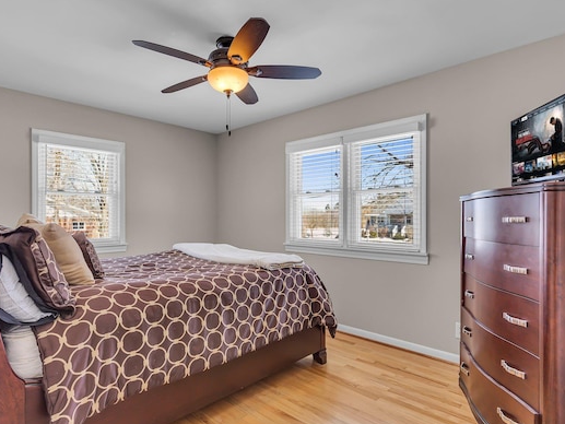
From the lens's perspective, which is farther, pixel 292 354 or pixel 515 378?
pixel 292 354

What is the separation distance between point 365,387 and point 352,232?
1596 millimetres

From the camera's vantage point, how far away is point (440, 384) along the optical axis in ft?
8.41

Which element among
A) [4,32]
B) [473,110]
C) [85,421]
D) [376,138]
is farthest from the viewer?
[376,138]

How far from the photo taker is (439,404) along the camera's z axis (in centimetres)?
227

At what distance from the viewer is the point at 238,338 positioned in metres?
2.17

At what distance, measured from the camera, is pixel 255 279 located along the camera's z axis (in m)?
2.38

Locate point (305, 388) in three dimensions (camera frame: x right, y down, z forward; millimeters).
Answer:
(160, 1262, 2444)

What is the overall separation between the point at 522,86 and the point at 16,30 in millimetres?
3614

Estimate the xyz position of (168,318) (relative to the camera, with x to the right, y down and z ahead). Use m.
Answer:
(-0.61, 0.58, 1.81)

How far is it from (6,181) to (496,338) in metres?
4.14

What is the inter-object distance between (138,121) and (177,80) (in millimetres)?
1389

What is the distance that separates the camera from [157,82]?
3181 millimetres

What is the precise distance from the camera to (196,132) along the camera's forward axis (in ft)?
16.1

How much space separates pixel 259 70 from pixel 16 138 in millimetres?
2670

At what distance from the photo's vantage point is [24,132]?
332 cm

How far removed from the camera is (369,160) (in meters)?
3.57

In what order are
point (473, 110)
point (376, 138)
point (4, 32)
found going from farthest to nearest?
1. point (376, 138)
2. point (473, 110)
3. point (4, 32)

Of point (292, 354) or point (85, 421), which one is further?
point (292, 354)

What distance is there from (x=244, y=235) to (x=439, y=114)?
283cm

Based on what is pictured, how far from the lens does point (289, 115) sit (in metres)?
4.27

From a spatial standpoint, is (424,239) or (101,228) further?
(101,228)

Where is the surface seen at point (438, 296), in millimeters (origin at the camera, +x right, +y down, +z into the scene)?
(1366, 746, 3075)
